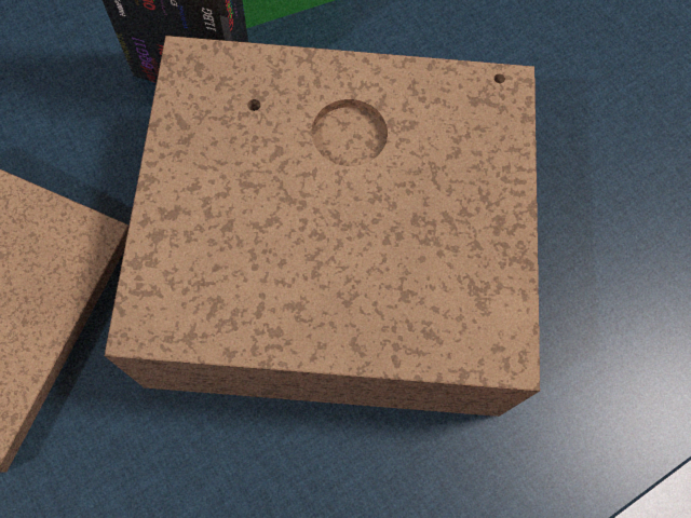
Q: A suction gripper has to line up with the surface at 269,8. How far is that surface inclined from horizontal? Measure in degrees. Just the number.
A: 90
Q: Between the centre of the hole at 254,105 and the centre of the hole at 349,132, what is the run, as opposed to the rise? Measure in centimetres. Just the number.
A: 4.6
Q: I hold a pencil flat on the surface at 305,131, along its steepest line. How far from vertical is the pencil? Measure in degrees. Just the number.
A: 90
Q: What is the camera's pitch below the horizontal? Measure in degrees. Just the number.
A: 70
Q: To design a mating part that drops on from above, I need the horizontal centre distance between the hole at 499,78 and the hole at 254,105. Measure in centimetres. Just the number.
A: 11.8
